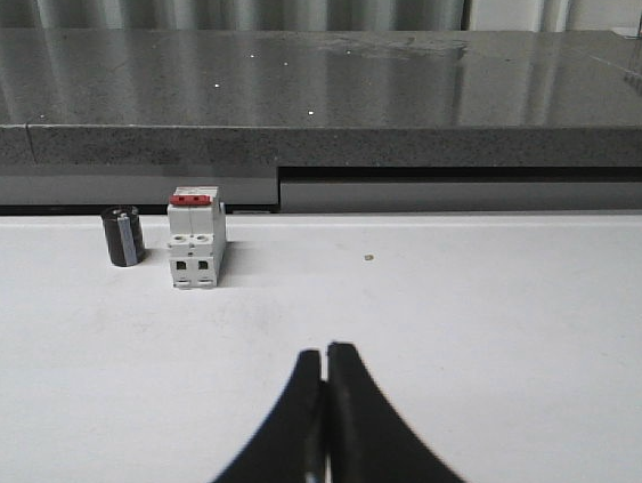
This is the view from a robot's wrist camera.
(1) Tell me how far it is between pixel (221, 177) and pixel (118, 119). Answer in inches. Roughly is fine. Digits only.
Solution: 5
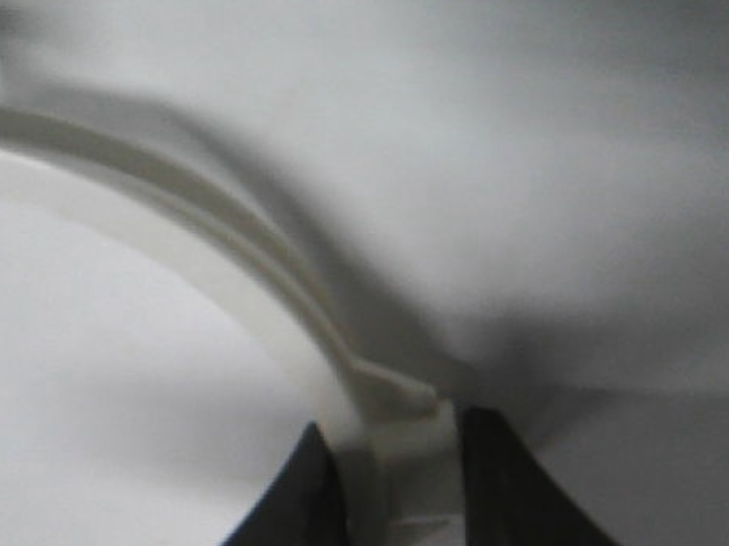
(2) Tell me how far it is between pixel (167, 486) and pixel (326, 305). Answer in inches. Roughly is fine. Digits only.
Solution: 2
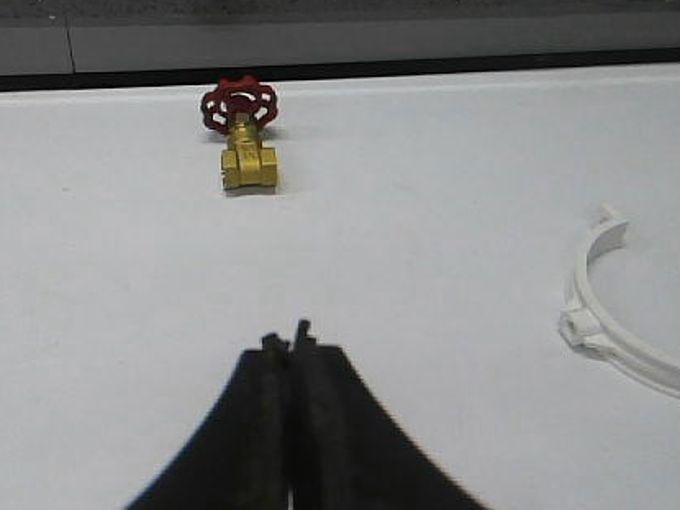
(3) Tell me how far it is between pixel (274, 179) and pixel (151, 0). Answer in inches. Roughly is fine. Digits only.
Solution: 6
